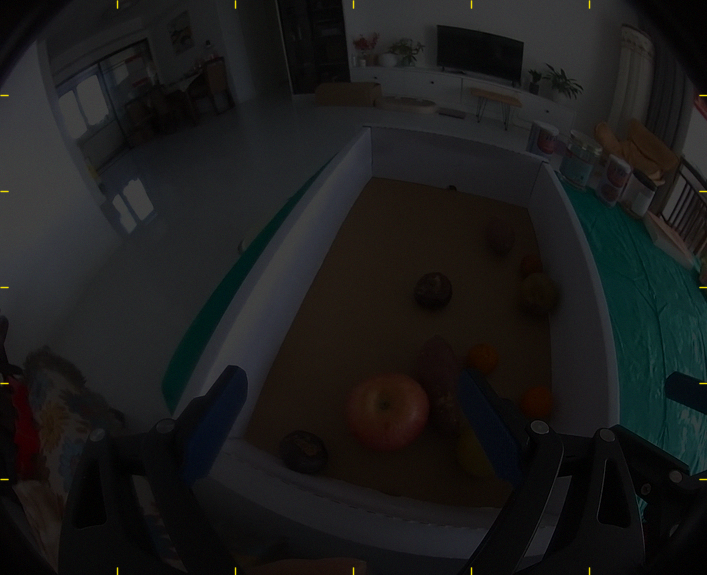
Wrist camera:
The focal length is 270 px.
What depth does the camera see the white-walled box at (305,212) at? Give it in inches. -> Estimated at 10.2 inches.
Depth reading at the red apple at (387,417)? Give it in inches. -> Its depth is about 7.1 inches.
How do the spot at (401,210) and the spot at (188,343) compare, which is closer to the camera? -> The spot at (188,343) sits closer.
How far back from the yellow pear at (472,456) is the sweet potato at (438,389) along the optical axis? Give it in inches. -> 1.6 inches farther.
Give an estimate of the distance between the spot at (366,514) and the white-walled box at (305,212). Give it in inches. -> My estimate is 9.9 inches.
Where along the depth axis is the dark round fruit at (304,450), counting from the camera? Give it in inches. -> 7.7 inches.
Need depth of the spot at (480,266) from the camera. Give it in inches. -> Around 12.7 inches.
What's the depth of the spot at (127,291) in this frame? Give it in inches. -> I'd estimate 46.5 inches.
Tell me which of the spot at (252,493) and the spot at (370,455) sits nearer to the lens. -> The spot at (252,493) is closest.
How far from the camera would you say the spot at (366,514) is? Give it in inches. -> About 4.2 inches from the camera.
